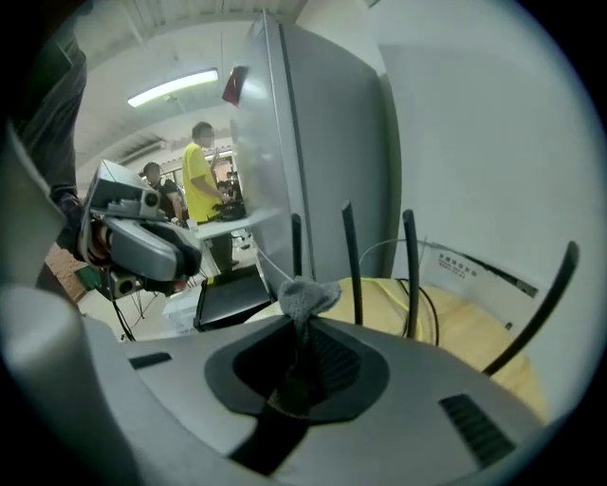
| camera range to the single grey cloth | 104mm |
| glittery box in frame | no |
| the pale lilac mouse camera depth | not visible |
